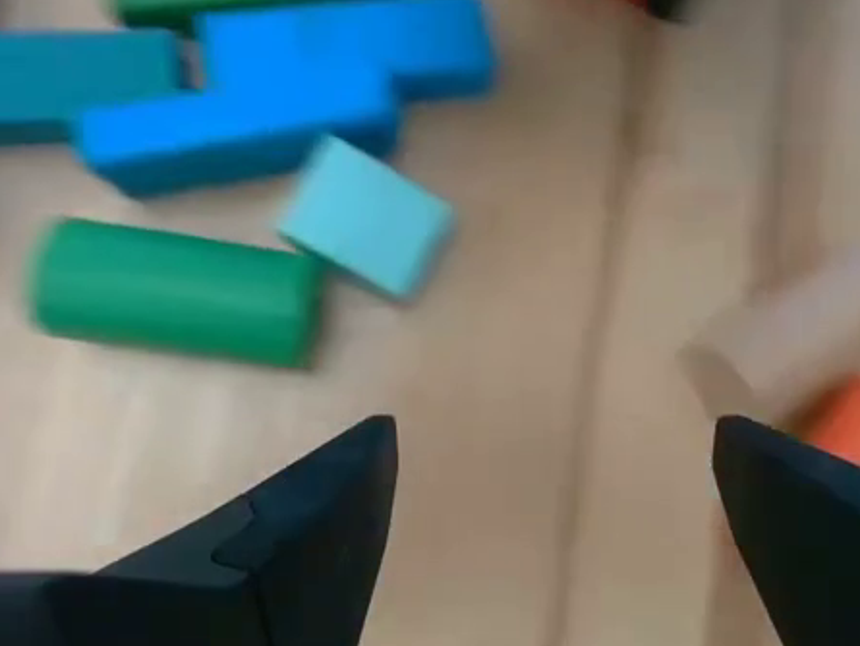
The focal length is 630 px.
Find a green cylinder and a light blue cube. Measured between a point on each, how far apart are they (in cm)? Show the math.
Green cylinder: pixel (172, 291), depth: about 14.3 cm
Light blue cube: pixel (362, 217), depth: about 16.0 cm
Gap across the image: about 4.5 cm
Depth gap = 16.0 - 14.3 = 1.7 cm
Total distance = sqrt(gap across the image^2 + depth gap^2) = sqrt(4.5^2 + 1.7^2) = 4.8 cm
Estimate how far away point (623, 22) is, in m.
0.197
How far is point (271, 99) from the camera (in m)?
0.156
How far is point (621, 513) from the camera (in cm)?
18.0
